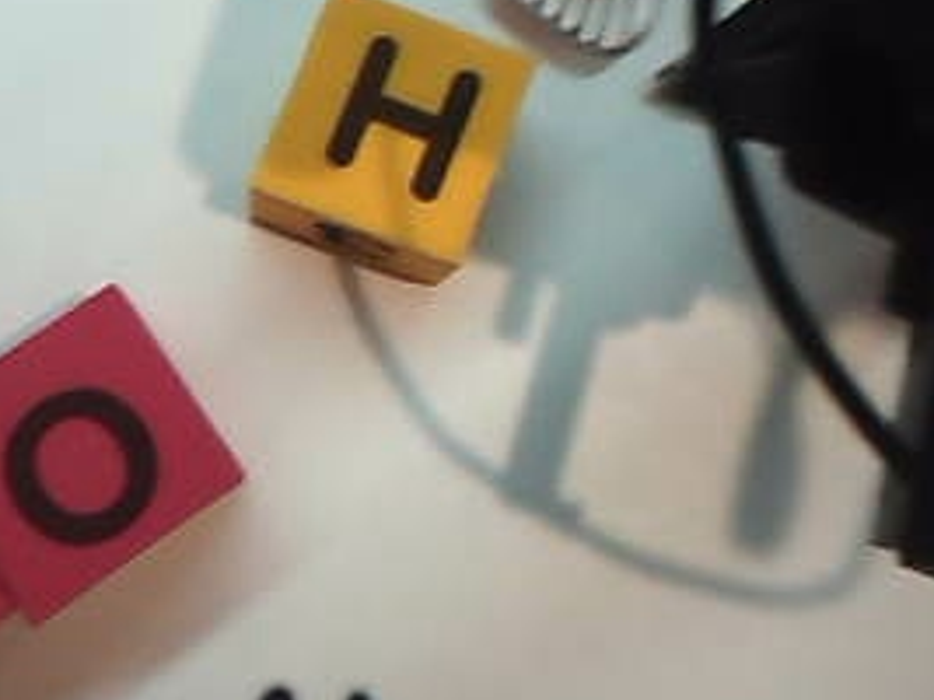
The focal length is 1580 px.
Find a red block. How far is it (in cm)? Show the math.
Position in the image: (75, 449)
Opposite edges: (7, 356), (138, 550)
Apparent size = sqrt((138 - 7)**2 + (550 - 356)**2) = 234 px
Real size ~ 4.9 cm
Depth = focal length * real size / apparent size = 1580 * 4.9 / 234 = 33.1 cm
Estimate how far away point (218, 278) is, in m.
0.39
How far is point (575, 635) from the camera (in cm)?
38.4
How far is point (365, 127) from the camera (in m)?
0.35
